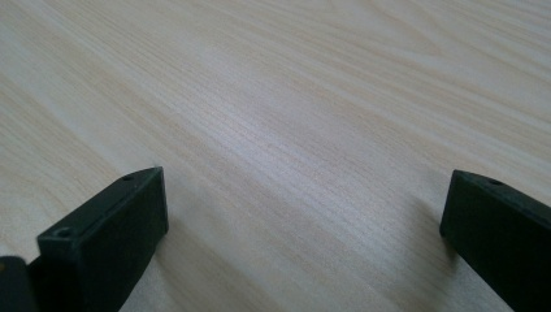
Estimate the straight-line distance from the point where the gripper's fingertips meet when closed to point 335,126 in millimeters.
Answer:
25

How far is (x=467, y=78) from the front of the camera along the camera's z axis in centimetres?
12.8

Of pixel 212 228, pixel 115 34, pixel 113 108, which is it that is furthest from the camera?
pixel 115 34

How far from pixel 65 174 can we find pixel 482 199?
0.137m

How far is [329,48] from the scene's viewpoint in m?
0.137

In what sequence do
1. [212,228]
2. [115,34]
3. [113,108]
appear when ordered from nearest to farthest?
[212,228] → [113,108] → [115,34]

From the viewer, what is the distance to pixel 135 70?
131 mm

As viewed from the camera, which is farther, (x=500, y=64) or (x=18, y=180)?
(x=500, y=64)

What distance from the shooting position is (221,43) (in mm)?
139

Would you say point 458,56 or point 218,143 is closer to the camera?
point 218,143

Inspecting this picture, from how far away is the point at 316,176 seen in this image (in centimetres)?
10.8

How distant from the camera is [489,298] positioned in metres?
0.090

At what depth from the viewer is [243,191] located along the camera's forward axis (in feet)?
0.345

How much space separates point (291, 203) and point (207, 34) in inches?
3.78

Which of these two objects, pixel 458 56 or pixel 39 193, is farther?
pixel 458 56

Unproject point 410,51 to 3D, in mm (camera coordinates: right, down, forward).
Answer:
(65, -51, 136)

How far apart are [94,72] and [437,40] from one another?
0.544ft

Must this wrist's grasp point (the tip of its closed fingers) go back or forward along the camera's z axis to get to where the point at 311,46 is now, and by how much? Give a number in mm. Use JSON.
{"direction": "forward", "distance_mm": 25}

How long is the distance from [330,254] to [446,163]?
59mm

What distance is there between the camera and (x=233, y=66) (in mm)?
132

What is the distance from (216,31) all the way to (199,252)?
0.349 ft

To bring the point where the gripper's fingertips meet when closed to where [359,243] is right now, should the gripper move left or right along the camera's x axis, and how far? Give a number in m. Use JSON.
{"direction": "right", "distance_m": 0.020}

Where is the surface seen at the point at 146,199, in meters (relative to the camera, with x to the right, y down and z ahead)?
(-0.033, 0.011, 0.072)

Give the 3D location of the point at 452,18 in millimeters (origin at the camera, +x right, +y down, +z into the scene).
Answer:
(92, -71, 146)

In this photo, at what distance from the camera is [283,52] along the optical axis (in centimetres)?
13.6

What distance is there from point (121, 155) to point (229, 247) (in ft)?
0.188

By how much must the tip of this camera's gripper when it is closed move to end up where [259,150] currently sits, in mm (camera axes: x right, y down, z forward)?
(-15, -9, 0)
